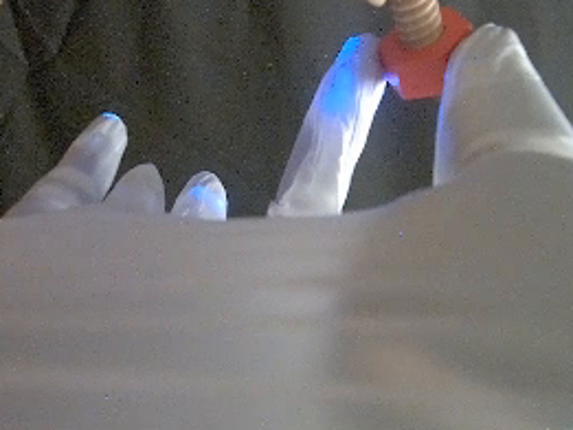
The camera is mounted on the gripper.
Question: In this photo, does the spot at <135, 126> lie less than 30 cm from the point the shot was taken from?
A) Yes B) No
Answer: B

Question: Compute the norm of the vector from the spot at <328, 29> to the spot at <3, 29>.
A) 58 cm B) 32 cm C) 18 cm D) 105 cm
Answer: B

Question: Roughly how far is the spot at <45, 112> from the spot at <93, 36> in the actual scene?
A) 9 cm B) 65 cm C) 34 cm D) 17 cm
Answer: A

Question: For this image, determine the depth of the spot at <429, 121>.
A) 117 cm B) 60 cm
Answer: B

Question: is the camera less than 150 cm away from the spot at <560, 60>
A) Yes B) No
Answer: A

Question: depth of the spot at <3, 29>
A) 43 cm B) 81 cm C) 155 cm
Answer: A

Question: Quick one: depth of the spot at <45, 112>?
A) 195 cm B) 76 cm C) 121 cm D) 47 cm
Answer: D

